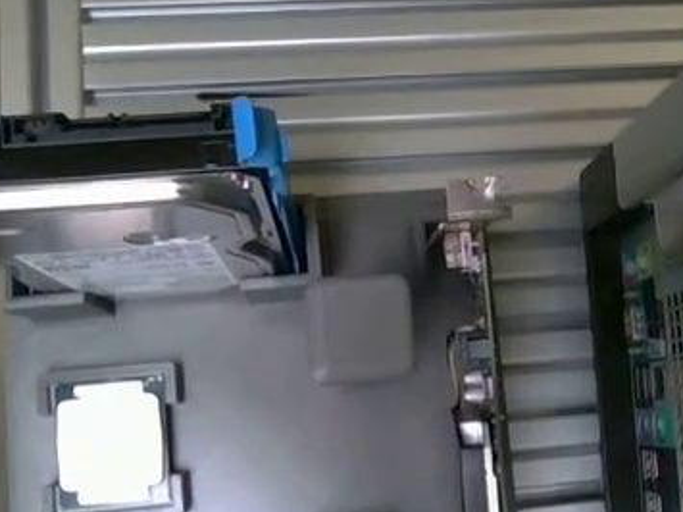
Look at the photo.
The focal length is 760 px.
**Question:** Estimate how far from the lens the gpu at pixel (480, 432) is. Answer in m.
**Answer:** 0.255 metres or so.

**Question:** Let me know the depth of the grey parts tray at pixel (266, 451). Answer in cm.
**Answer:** Close to 33.0 centimetres.

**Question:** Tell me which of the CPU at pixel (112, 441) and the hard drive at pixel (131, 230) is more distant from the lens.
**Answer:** Probably the CPU.

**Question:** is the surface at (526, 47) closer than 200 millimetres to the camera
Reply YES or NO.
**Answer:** NO

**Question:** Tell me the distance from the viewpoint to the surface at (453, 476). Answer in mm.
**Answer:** Close to 328 millimetres.

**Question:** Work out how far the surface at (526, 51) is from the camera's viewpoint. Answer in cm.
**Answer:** About 37.6 centimetres from the camera.

